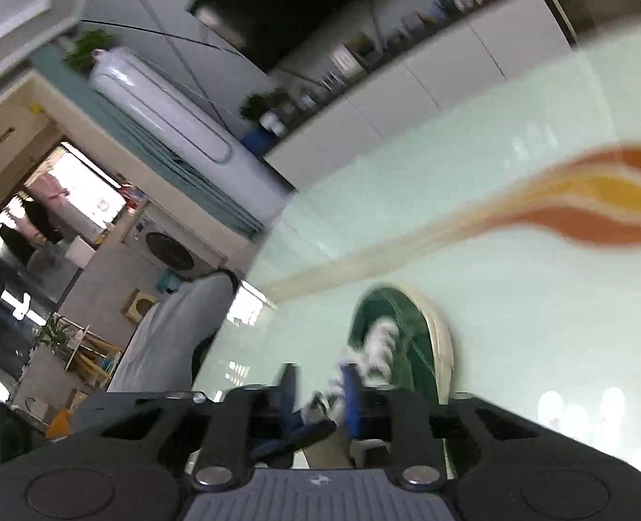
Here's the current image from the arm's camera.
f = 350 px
- More than 2 ft between the camera and the spot at (187, 366)?
- yes
- Could you check which is nearer to the camera, the spot at (51, 341) or the spot at (556, 332)?
- the spot at (556, 332)
- The spot at (39, 293) closer than the spot at (157, 28)?
- no
